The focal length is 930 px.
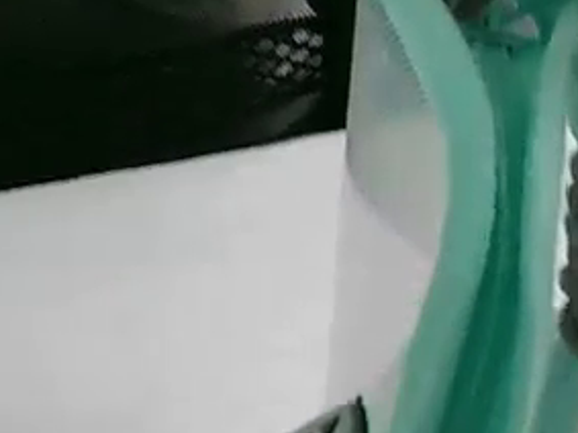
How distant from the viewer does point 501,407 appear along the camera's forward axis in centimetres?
14.0

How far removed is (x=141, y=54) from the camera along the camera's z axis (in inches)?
27.41

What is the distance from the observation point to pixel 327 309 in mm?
424

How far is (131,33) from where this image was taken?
689 millimetres

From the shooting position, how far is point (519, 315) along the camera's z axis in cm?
14.0

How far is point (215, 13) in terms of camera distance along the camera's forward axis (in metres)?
0.70
